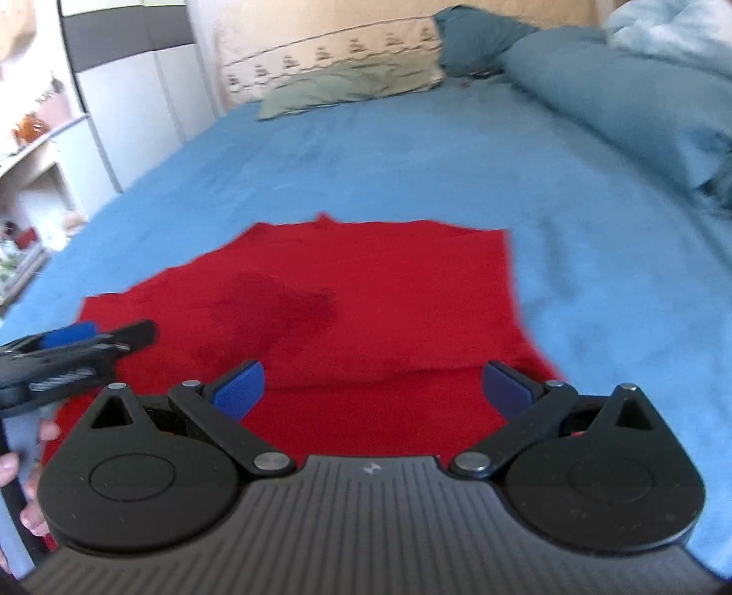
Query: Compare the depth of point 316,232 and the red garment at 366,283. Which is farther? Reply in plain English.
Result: point 316,232
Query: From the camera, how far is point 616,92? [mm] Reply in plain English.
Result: Depth: 375 millimetres.
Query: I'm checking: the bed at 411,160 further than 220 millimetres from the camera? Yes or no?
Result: yes
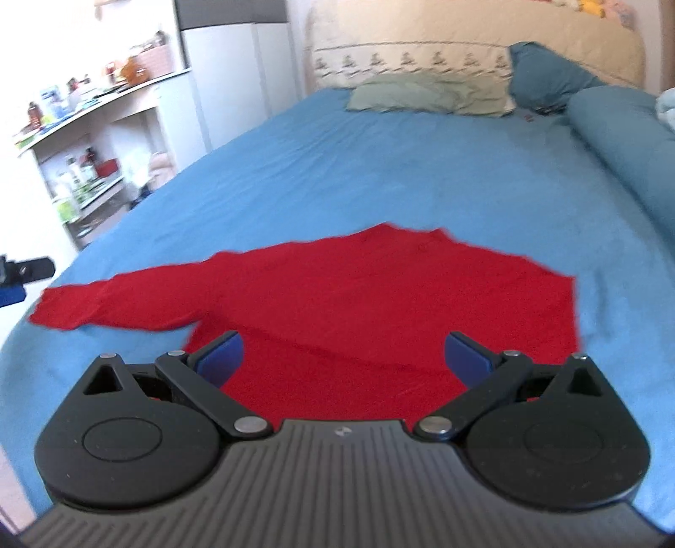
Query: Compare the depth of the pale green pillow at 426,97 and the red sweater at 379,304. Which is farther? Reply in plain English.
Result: the pale green pillow
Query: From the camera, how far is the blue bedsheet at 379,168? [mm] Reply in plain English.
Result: Depth: 659 millimetres.
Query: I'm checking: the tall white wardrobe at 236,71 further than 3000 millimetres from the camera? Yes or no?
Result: no
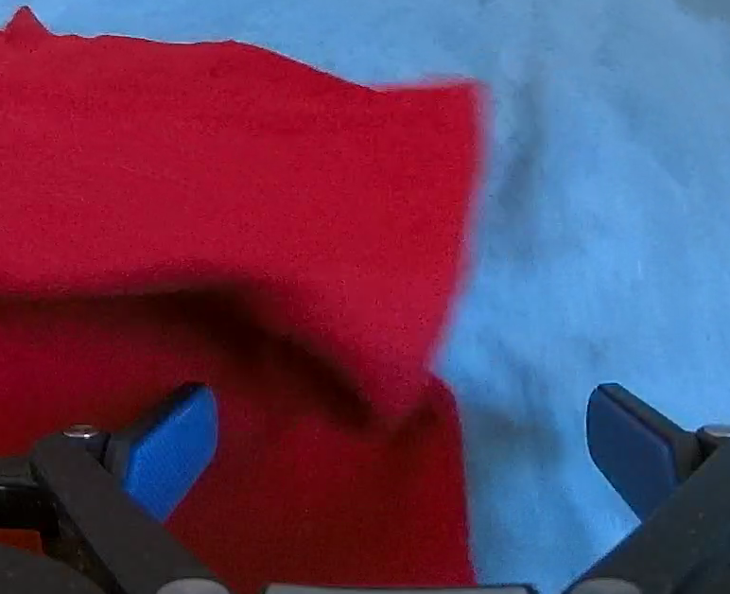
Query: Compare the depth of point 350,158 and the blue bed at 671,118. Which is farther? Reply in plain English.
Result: the blue bed at 671,118
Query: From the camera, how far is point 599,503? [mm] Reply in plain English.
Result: Depth: 143 millimetres.
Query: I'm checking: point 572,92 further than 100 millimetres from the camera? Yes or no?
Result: yes
